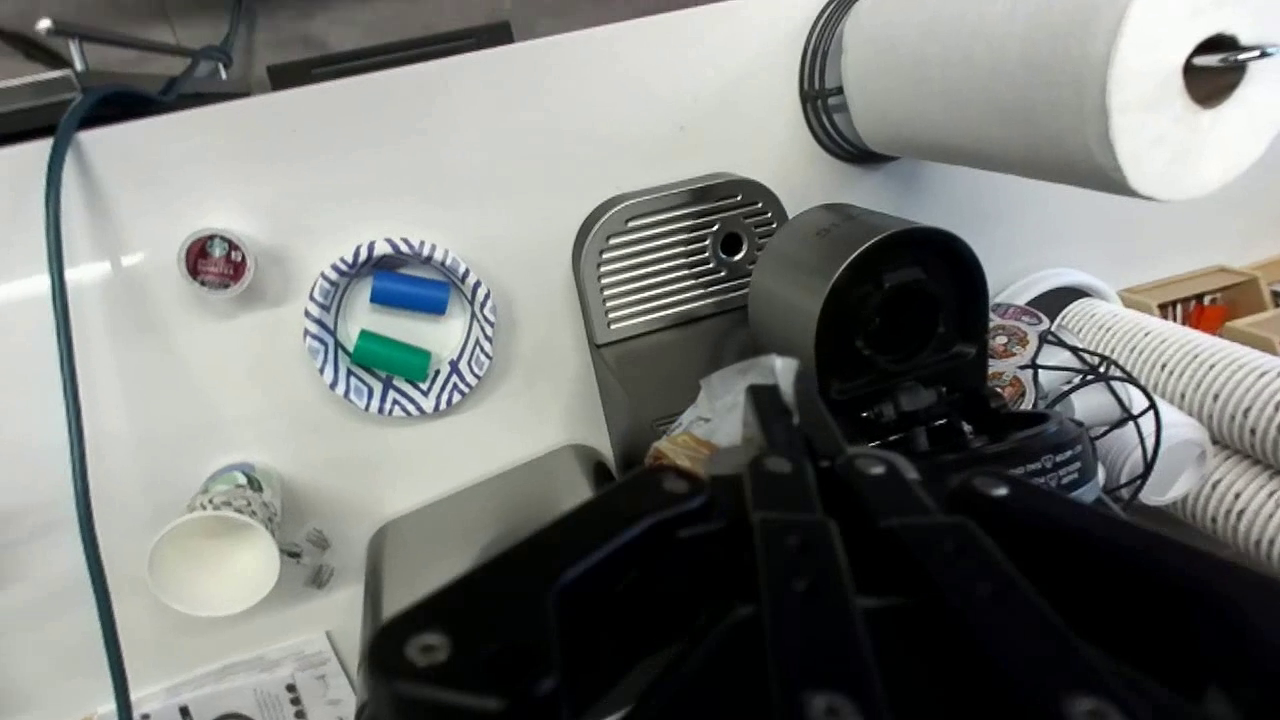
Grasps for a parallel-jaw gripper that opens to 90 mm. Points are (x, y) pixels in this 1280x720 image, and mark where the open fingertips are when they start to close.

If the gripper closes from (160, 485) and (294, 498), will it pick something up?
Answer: No

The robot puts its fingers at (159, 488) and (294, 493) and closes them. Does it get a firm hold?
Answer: No

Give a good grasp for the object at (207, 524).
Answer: [[156, 518], [289, 521]]

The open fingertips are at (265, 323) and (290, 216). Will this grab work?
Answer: No

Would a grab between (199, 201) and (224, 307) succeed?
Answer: Yes

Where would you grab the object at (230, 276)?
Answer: [[185, 220], [263, 287]]

